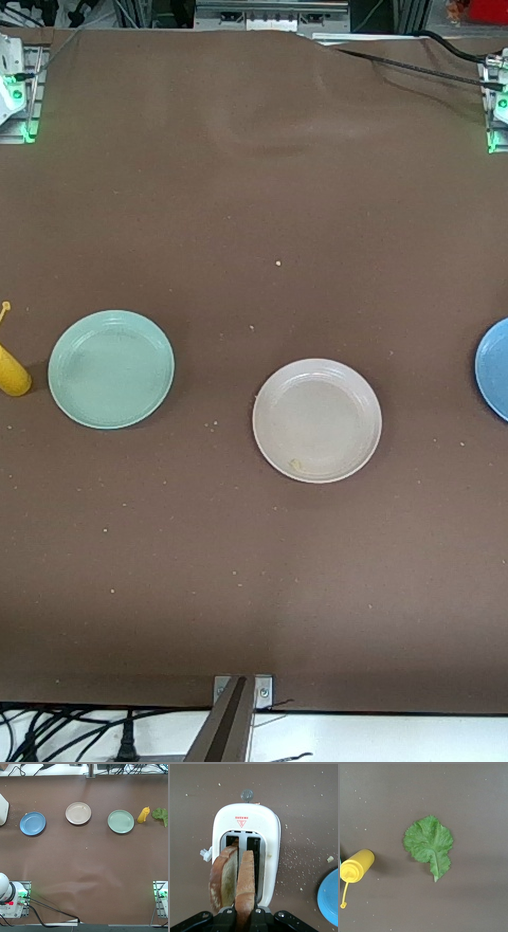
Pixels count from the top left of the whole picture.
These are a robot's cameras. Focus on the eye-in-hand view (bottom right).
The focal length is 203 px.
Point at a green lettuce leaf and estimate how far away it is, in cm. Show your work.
Position in the image: (429, 844)
Edges: (412, 824), (450, 864)
Size in the image = √((450 − 412)² + (864 − 824)²) = 55 px
Physical size ≈ 14.4 cm
Distance from the camera = focal length × physical size / size in the image = 203 × 14.4 / 55 = 53.1 cm
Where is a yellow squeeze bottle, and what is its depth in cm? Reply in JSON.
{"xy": [355, 867], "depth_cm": 38.7}
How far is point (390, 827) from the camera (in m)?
0.516
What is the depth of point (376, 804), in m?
0.501
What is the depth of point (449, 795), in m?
0.498
